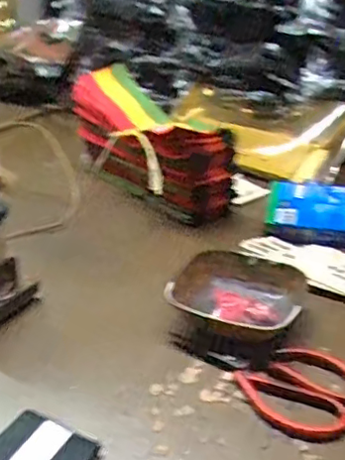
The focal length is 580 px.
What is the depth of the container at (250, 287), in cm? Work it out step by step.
Opposite edges: (177, 274), (301, 307)
Real size ≈ 13.5 cm
Size in pixels = √((301 − 177)² + (307 − 274)²) = 128 px
Distance = focal length × real size / size in pixels = 580 × 13.5 / 128 = 61.2 cm
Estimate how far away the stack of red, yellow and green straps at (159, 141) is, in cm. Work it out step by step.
Opposite edges: (71, 95), (233, 195)
Real size ≈ 28.8 cm
Size in pixels = √((233 − 71)² + (195 − 95)²) = 190 px
Distance = focal length × real size / size in pixels = 580 × 28.8 / 190 = 87.9 cm
